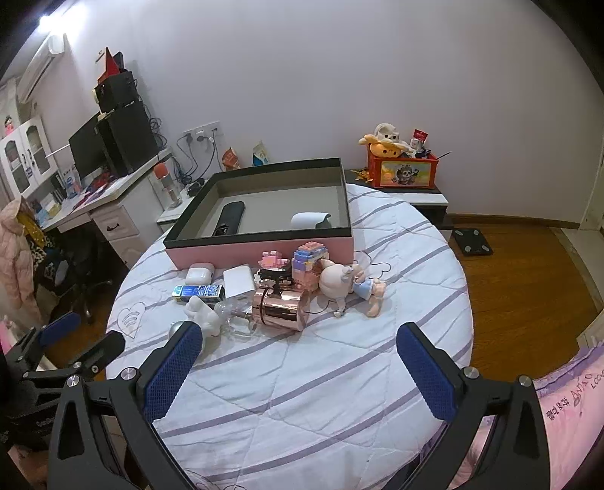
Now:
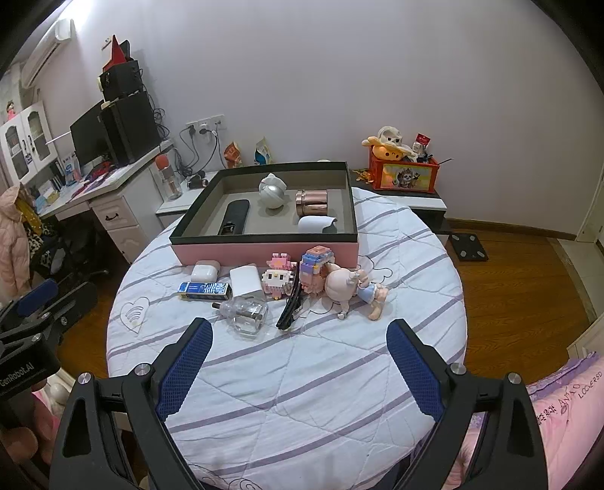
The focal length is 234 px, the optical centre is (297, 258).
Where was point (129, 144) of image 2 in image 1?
[126, 154]
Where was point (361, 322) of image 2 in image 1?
[358, 319]
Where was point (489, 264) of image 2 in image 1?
[494, 258]
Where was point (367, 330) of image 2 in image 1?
[364, 328]
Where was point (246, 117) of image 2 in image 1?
[242, 122]
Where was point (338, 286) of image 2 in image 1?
[332, 282]
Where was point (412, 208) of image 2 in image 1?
[413, 204]
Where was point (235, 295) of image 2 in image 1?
[228, 296]
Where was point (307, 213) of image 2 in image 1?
[300, 210]
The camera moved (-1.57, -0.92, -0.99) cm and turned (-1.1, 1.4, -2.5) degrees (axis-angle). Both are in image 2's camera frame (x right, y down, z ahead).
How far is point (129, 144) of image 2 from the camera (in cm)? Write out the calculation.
In image 1: (126, 154)
Lens distortion: too large to triangulate
Estimated depth ≈ 84.6 cm
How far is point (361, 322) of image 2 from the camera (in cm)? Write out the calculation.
In image 1: (358, 319)
Lens distortion: small
Corrected for the turn = (358, 319) rotated by (1.1, -1.4, 2.5) degrees = (349, 316)
Disparity in x = 349 − 361 = -12 px
Pixels from centre = 349 − 297 = 52 px
Depth = (focal length × move right − pixels from centre × move ahead) ÷ disparity = (234 × (-1.57) − 52 × (-0.99)) ÷ (-12) = (-367.38 − (-51.48)) ÷ (-12) = -315.9 ÷ (-12) = 26.3 cm
